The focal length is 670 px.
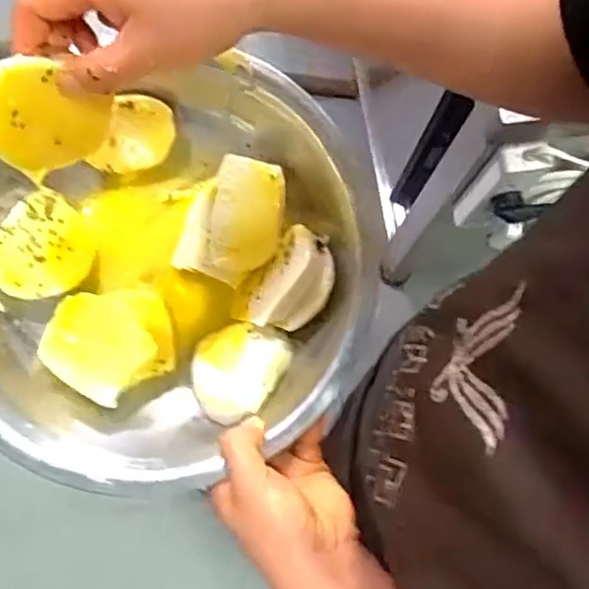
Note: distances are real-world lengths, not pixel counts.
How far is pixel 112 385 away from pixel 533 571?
0.958 feet

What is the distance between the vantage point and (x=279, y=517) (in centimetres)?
38.0

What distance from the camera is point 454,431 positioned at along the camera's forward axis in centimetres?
29.1

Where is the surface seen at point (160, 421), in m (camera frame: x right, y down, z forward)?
(-0.088, 0.083, 0.447)

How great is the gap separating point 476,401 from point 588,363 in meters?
0.061

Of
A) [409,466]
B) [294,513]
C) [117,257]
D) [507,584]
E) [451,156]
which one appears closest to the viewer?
[507,584]

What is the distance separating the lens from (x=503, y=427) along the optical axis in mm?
268

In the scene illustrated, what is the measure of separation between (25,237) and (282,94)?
0.196 metres

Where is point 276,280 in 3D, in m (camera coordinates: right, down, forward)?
(-0.012, -0.009, 0.442)

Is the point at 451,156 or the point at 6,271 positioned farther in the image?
the point at 451,156

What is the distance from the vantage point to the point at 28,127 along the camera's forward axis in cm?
33.8

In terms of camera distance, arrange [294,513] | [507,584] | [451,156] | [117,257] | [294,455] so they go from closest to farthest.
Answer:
[507,584] < [294,513] < [294,455] < [117,257] < [451,156]

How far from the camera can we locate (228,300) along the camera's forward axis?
470 mm

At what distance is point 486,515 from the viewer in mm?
258

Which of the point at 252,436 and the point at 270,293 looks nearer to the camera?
the point at 252,436

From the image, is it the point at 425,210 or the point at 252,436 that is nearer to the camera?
the point at 252,436

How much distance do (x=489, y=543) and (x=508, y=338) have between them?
8.0 centimetres

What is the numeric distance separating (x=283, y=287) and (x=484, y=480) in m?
0.201

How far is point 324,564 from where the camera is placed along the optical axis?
36.6cm

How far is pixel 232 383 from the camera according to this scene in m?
0.436

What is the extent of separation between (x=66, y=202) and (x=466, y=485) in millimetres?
329

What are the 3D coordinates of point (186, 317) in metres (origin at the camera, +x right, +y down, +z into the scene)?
(-0.075, 0.016, 0.468)

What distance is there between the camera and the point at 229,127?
1.509 ft
